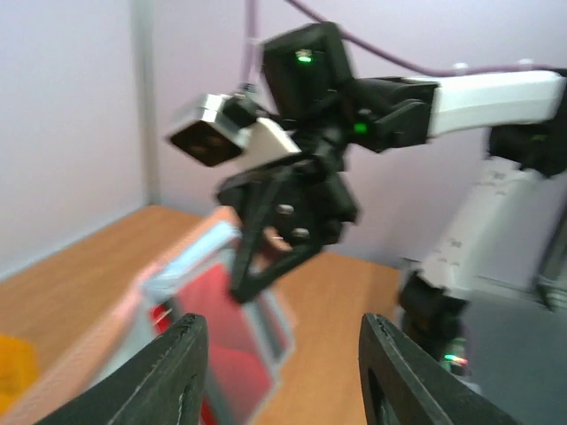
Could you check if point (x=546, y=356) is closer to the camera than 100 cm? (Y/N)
Y.
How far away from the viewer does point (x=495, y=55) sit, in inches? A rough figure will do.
Around 25 in.
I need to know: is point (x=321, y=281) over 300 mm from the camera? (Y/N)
Y.
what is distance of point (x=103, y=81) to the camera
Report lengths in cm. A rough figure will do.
Around 79 cm.
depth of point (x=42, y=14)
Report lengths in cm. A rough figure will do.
Around 64 cm.
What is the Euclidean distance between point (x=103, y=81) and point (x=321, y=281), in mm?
Around 667 mm.
